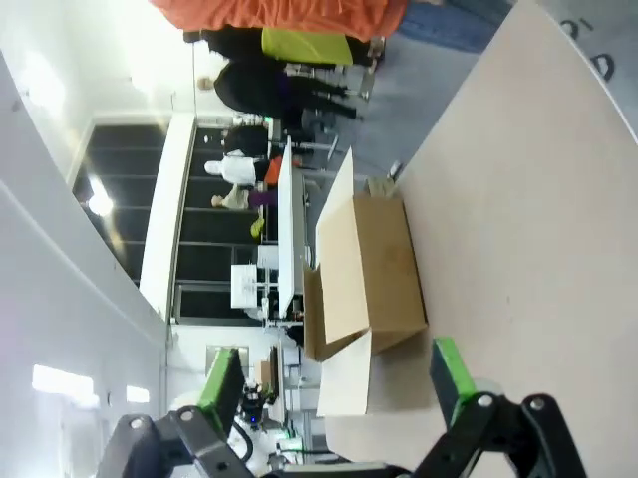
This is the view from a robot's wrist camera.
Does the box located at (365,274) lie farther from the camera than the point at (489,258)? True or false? True.
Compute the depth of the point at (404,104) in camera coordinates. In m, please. Around 2.54 m.
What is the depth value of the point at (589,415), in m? Around 0.24 m.
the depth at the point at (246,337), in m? Around 5.19 m.
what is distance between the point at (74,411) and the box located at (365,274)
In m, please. Around 2.77 m.
